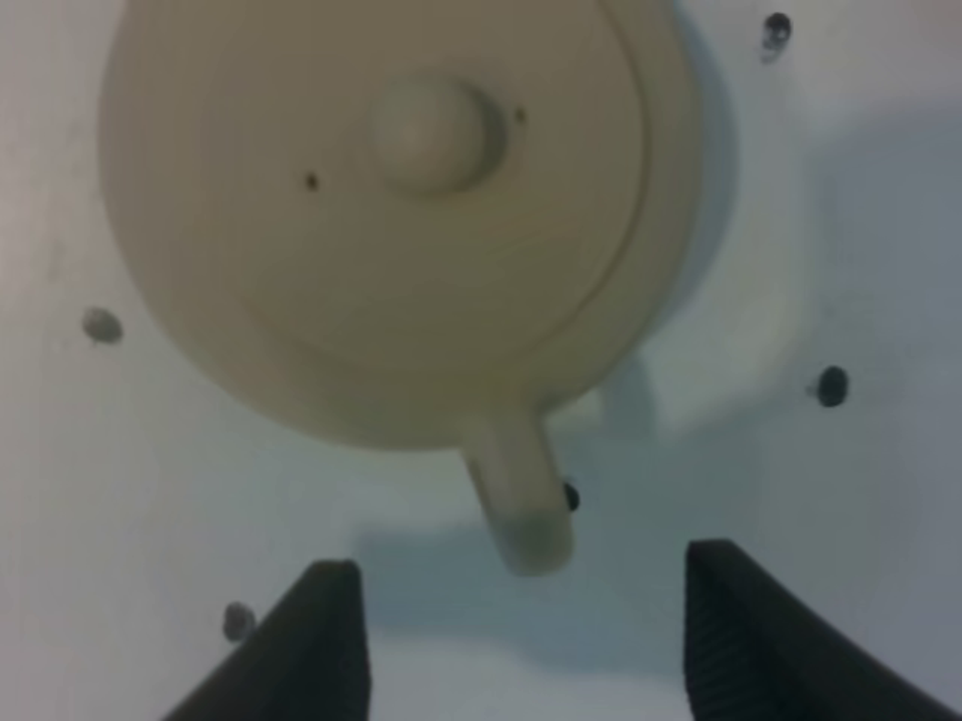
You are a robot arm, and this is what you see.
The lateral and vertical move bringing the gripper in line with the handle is 0.003 m right and 0.005 m up.
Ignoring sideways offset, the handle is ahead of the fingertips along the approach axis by 0.013 m.
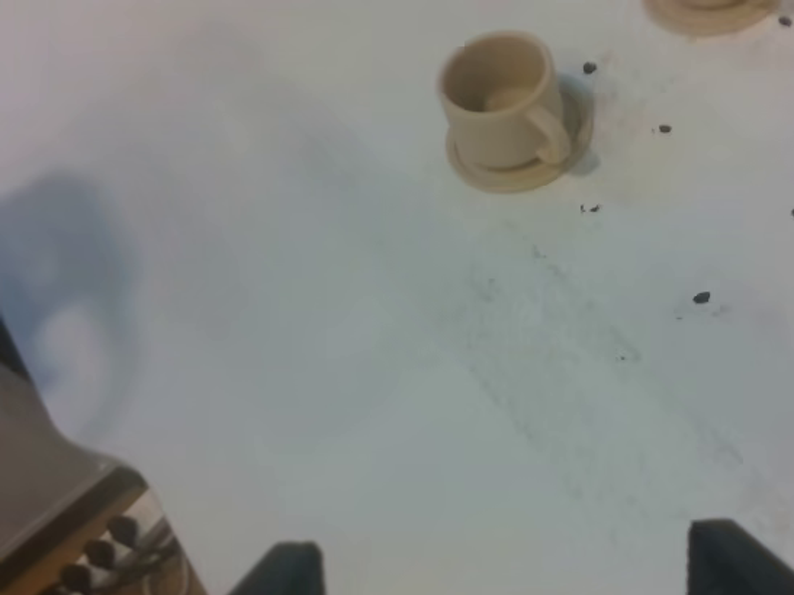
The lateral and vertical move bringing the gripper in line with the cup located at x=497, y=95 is 0.022 m right and 0.022 m up.
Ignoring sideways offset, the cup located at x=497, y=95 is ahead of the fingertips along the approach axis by 0.346 m.
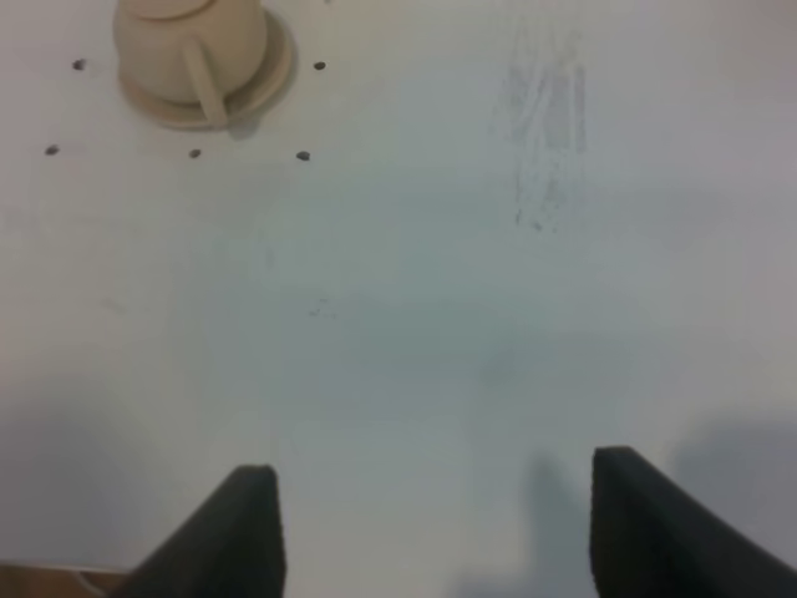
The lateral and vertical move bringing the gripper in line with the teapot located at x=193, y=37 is 0.104 m left and 0.046 m up.
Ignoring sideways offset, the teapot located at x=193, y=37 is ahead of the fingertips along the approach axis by 0.339 m.
